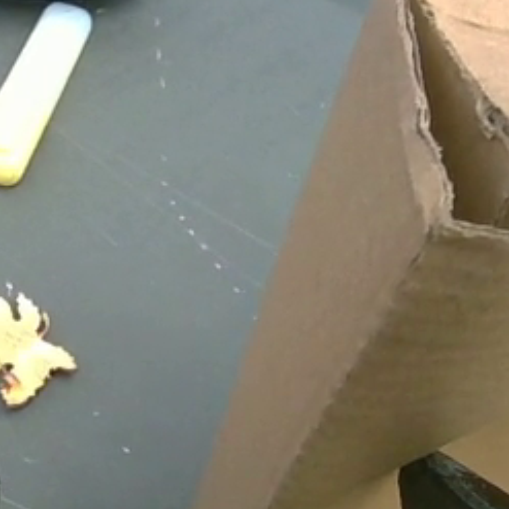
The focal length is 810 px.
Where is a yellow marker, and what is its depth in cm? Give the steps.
Position in the image: (7, 137)
Endpoints: (5, 81), (55, 106)
Span in the image = √((55 − 5)² + (106 − 81)²) = 56 px
Actual span ≈ 2.3 cm
Depth = focal length × actual span ÷ span in the image = 810 × 2.3 ÷ 56 = 33.3 cm
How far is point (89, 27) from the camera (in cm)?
38.1
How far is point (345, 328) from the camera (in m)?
0.106
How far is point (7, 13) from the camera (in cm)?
38.8
